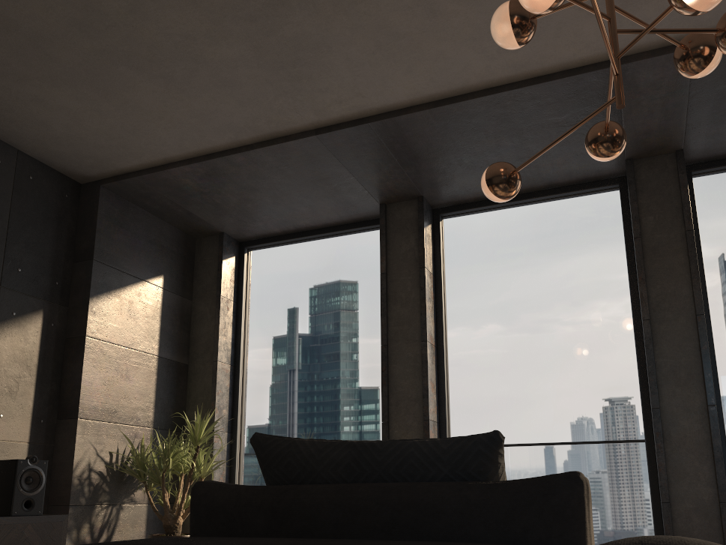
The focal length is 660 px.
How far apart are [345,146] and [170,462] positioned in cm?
257

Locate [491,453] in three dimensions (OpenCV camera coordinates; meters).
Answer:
(0.22, 0.32, 1.13)

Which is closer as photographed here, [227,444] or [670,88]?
[670,88]

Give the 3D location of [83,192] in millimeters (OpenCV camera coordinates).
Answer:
(-2186, -620, 5291)

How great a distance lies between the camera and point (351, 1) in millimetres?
3452

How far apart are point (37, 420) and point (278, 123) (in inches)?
104

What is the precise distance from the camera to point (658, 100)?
13.7 ft

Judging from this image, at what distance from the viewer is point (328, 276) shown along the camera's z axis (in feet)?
19.4

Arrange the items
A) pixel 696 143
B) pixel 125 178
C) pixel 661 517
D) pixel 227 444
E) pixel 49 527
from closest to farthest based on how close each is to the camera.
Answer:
pixel 49 527, pixel 661 517, pixel 696 143, pixel 125 178, pixel 227 444

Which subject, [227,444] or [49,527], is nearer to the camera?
[49,527]

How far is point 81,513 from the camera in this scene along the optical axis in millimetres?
4533

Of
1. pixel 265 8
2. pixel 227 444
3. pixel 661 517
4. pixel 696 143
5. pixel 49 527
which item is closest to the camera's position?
pixel 265 8

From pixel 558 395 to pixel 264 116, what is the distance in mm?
2857

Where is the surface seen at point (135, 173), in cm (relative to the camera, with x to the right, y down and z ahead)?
(-172, -74, 512)

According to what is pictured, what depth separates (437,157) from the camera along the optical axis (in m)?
4.83

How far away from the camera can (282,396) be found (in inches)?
225

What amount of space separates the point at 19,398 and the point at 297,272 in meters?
2.50

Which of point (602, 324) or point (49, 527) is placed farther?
point (602, 324)

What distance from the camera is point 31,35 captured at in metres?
3.70

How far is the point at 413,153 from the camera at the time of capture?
188 inches

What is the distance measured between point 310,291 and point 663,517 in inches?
131

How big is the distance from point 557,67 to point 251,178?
235 cm

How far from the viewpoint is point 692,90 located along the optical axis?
4.07 metres
